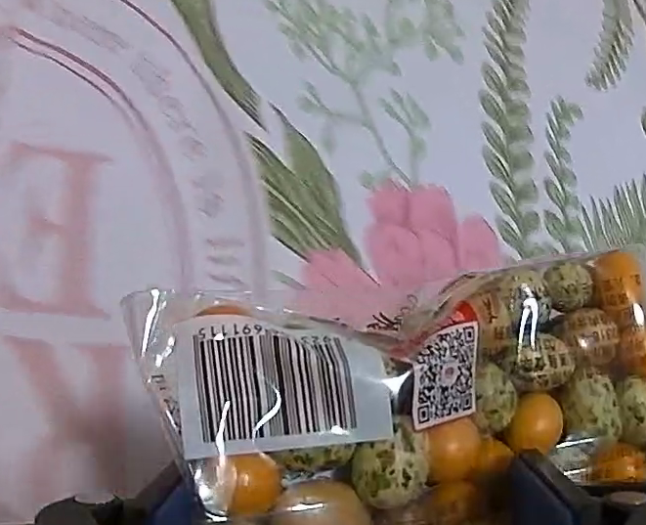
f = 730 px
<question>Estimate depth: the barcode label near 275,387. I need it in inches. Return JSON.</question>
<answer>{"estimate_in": 5.5}</answer>
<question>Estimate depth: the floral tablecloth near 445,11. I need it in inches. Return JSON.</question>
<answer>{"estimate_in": 17.2}</answer>
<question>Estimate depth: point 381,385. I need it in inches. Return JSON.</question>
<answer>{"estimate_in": 5.7}</answer>
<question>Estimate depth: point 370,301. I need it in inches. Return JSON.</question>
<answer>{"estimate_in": 12.5}</answer>
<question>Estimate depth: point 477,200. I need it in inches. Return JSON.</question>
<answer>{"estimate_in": 14.9}</answer>
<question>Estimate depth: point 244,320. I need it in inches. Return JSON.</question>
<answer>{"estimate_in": 5.6}</answer>
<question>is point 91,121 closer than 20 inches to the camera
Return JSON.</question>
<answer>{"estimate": true}</answer>
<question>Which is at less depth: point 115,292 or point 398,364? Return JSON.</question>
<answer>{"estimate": "point 398,364"}</answer>
